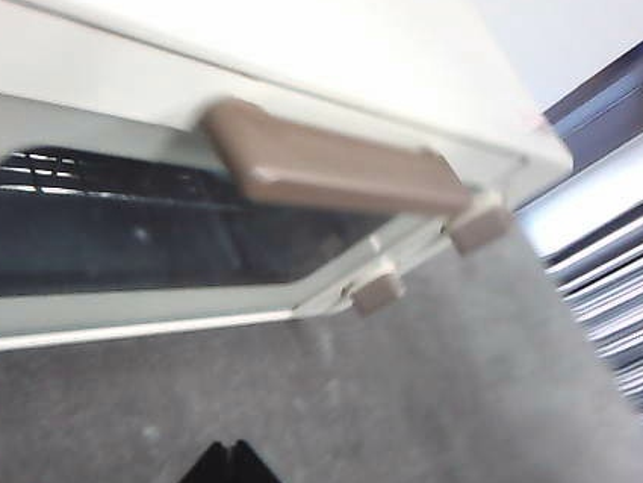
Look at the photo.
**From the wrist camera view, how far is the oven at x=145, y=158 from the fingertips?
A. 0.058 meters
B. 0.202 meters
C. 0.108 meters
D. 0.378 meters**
C

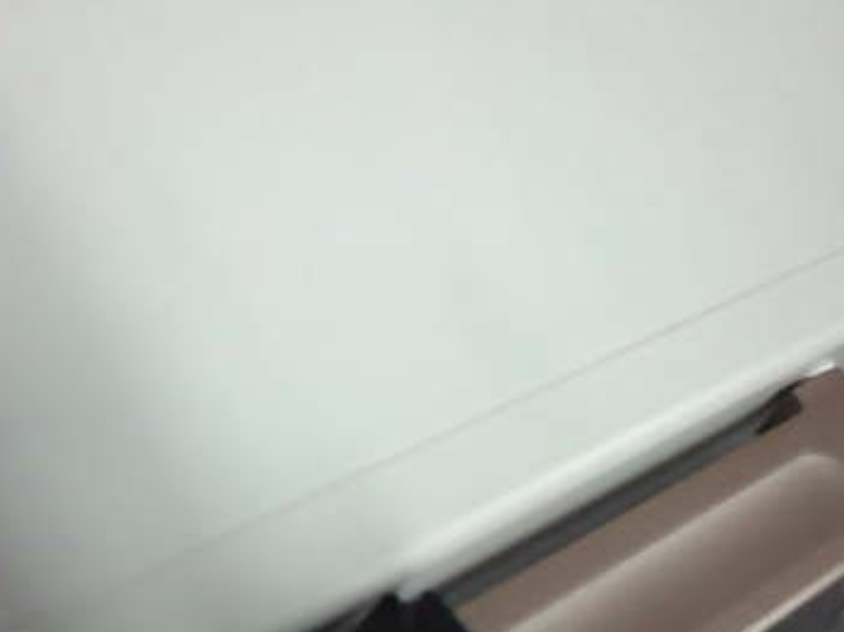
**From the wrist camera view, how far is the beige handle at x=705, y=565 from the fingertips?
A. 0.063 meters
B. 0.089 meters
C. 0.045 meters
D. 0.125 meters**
C

